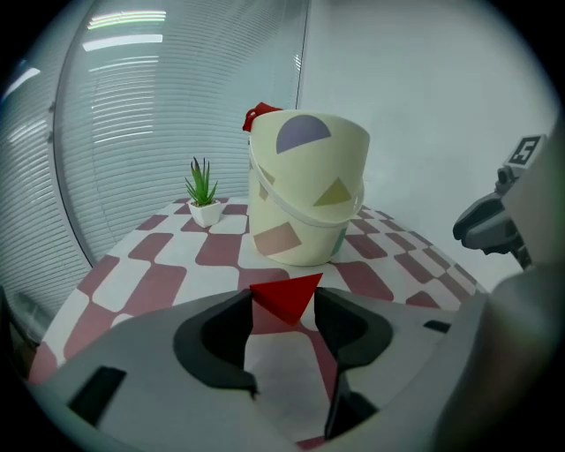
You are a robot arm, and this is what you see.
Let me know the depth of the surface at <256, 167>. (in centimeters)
14.9 centimeters
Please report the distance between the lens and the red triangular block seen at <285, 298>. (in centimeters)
9.3 centimeters
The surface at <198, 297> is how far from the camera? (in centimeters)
12.5 centimeters
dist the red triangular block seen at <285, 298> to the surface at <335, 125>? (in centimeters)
16.0 centimeters
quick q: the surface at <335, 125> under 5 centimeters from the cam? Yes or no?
no
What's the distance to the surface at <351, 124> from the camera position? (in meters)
0.108 meters
